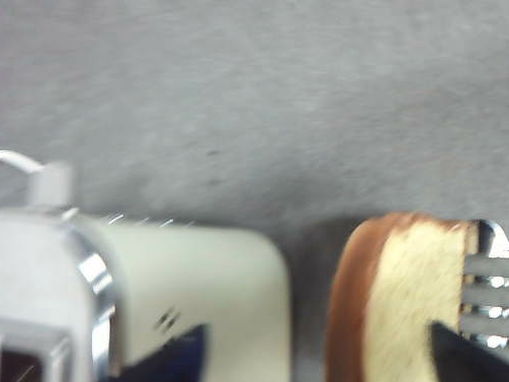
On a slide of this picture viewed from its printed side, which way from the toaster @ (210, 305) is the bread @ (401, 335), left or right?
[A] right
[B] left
[A]
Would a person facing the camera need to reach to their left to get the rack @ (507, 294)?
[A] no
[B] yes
[B]
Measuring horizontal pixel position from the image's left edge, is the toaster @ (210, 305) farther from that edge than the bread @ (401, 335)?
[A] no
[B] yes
[A]
